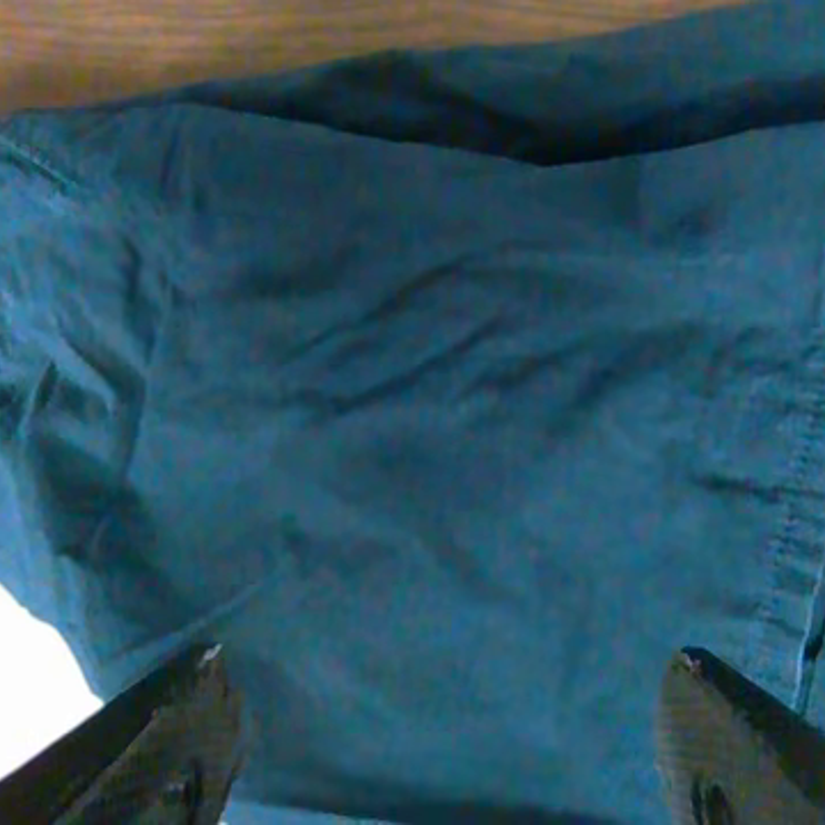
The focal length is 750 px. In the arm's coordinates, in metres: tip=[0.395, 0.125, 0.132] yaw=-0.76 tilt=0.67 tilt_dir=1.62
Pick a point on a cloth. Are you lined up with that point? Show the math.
Cloth: pixel (413, 397)
Going straight down, the gripper lands at: (685, 537)
Gap right in the image ≈ -0.088 m
Gap up in the image ≈ 0.040 m
Image right, in the arm's axes = (cos(yaw), sin(yaw)) = (cos(-0.76), sin(-0.76)) = (0.725, -0.689)
Image up, in the arm's axes = (-sin(yaw), cos(yaw)) = (0.689, 0.725)
Move = gap right · image right + gap up · image up = -0.088 · (0.725, -0.689) + 0.040 · (0.689, 0.725) = (-0.036, 0.090) m
Goal = tip + move = (0.395, 0.125) + (-0.036, 0.090) = (0.359, 0.215) m
Distance to move = √((-0.036)² + 0.090²) = 0.097 m
Lined up (within 0.02 m)? 0.097 ≥ 0.02, so no
